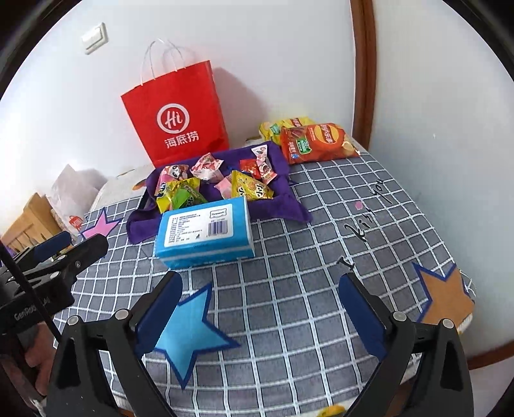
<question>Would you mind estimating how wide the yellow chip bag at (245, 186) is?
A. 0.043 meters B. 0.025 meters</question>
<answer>A.</answer>
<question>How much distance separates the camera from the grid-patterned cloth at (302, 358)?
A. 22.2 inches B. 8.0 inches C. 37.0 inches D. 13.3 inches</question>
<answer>B.</answer>
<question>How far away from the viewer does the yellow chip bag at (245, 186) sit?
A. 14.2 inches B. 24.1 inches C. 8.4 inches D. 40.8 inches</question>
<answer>A.</answer>
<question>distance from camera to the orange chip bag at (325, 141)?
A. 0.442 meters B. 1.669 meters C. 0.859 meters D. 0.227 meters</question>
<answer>A.</answer>
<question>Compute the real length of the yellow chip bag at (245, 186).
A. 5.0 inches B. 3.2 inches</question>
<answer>B.</answer>
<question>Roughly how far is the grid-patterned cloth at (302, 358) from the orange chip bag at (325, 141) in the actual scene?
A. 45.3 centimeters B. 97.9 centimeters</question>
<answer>A.</answer>
